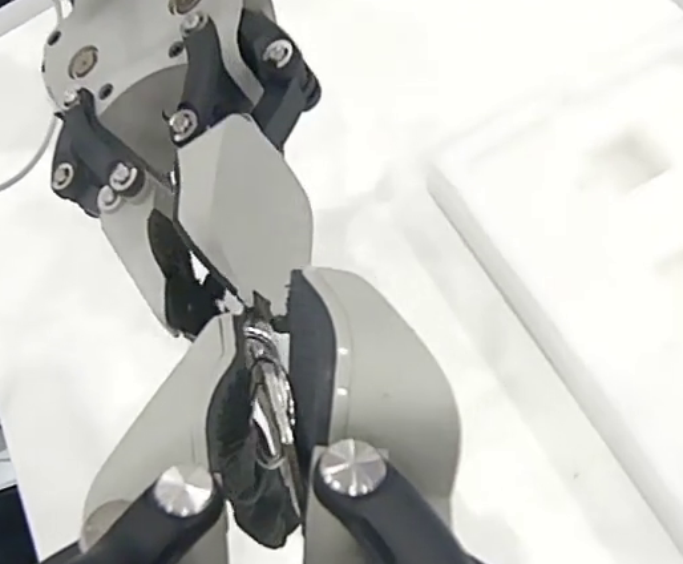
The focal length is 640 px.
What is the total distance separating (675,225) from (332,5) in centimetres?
33.4

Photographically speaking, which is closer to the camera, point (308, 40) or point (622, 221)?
point (622, 221)

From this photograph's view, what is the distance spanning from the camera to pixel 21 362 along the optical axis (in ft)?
1.528

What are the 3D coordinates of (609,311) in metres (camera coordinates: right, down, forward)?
(0.160, 0.018, 0.391)

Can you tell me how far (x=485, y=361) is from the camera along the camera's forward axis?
421 millimetres

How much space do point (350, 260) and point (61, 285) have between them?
0.757 ft

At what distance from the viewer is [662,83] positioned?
17.66 inches

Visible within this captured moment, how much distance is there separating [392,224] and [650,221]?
0.169 m

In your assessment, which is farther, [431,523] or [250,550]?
[250,550]

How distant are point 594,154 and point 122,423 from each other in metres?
0.374

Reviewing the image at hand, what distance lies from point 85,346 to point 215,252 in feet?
1.163

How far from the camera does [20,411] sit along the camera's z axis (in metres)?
0.450

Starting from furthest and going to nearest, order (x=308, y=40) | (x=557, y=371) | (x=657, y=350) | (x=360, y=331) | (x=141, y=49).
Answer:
1. (x=308, y=40)
2. (x=557, y=371)
3. (x=657, y=350)
4. (x=141, y=49)
5. (x=360, y=331)

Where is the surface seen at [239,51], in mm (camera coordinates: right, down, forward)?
(-31, -68, 186)

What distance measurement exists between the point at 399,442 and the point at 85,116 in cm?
15.0

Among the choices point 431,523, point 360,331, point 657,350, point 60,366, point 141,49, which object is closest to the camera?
point 431,523

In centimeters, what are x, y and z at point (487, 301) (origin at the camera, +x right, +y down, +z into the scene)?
(9.6, 1.3, 43.7)

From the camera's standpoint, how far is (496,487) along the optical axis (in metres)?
0.390

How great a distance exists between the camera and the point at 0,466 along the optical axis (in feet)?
2.263

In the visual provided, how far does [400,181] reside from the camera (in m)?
0.482

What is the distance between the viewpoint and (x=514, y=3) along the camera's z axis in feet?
1.721

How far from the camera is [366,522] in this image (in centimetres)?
7.8

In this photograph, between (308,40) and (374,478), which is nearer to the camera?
(374,478)
